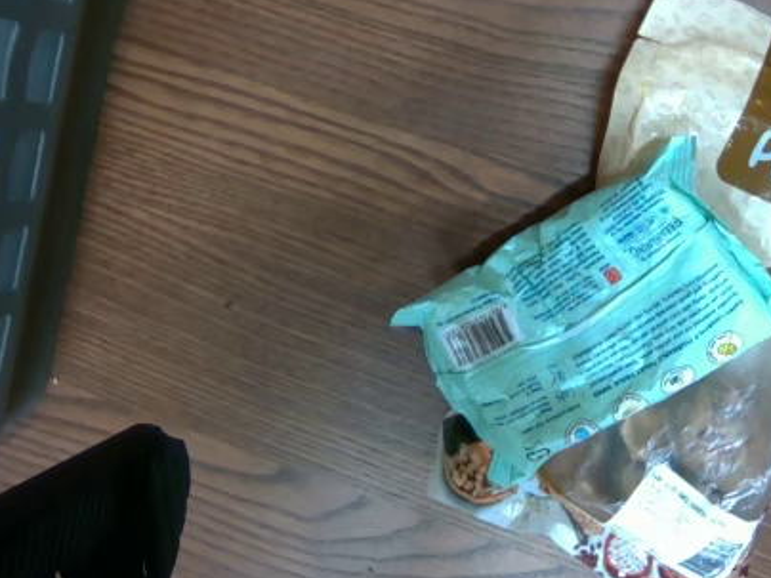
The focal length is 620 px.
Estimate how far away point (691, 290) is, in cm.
20.5
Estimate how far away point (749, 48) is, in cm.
21.7
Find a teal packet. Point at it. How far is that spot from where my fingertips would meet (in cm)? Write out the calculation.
Where the fingertips would meet: at (469, 464), depth ≈ 9.5 cm
Teal packet: at (623, 296), depth ≈ 21.4 cm
Ahead = object depth - fingertip depth = 21.4 - 9.5 = 11.9 cm
Right of the fingertips ≈ 5.2 cm
Down from the fingertips ≈ -1.6 cm
Total distance = √(ahead² + right² + down²) = √(11.9² + 5.2² + (-1.6)²) = 13.1 cm
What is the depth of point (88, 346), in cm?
29.1
